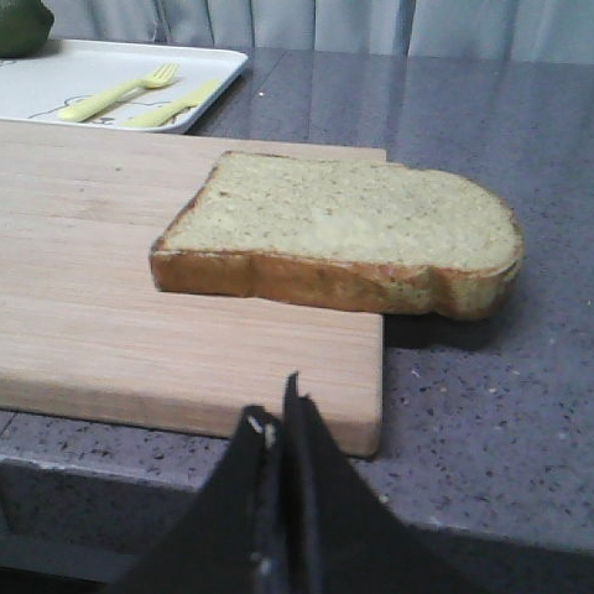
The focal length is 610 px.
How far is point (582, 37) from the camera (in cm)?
67.1
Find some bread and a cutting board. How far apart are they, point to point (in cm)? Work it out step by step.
Bread: pixel (353, 235), depth: about 24.7 cm
Cutting board: pixel (20, 302), depth: about 23.3 cm
Offset in the image plane: about 13.2 cm
Depth offset = 24.7 - 23.3 = 1.4 cm
Distance = sqrt(offset in the image plane^2 + depth offset^2) = sqrt(13.2^2 + 1.4^2) = 13.3 cm
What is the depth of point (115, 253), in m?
0.27
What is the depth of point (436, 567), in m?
0.07
